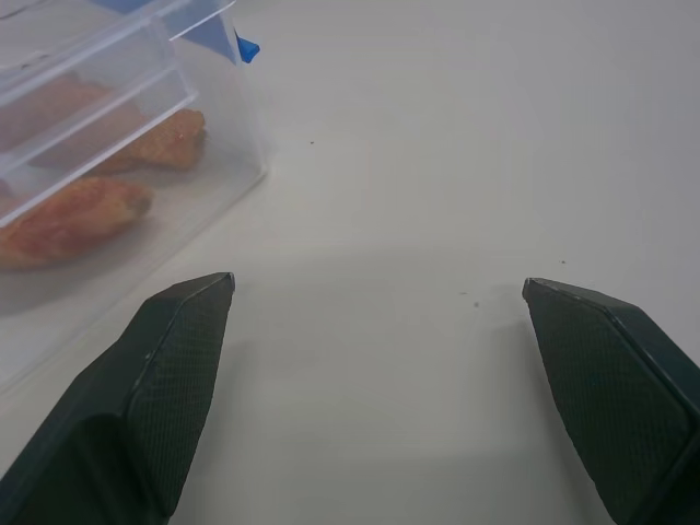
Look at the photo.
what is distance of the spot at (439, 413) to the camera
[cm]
~9.6 centimetres
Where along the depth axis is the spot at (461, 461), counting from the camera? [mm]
~89 millimetres
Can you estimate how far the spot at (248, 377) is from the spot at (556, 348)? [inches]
~2.7 inches
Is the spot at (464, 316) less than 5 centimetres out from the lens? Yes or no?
no
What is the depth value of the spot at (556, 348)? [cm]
~8.5 centimetres
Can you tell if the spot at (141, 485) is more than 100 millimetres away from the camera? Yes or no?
no
